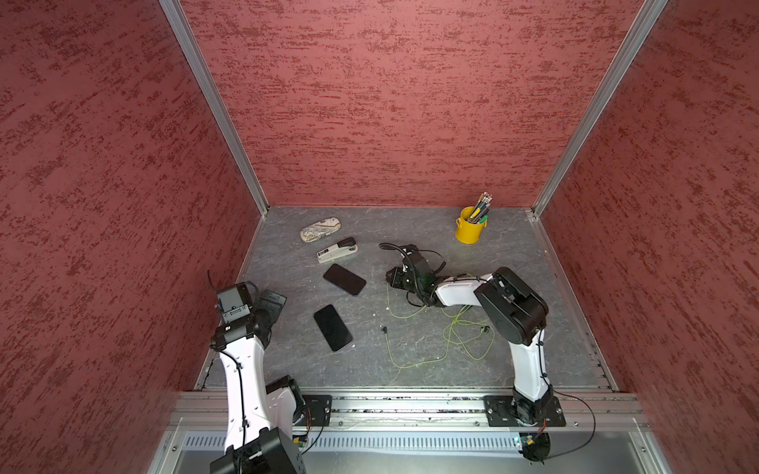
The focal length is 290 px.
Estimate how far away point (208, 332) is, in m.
0.911
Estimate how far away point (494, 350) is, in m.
0.861
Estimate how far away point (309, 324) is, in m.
0.913
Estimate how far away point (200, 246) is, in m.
0.856
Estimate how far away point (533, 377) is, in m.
0.611
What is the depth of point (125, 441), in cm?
61.7
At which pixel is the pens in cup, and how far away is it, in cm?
(479, 214), 105.1 cm
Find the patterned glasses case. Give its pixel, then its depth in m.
(325, 226), 1.129 m
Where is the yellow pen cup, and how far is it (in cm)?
(467, 232), 109.4 cm
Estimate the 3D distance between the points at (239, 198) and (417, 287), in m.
0.758
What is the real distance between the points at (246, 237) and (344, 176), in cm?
45.9
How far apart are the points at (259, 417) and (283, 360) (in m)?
0.446
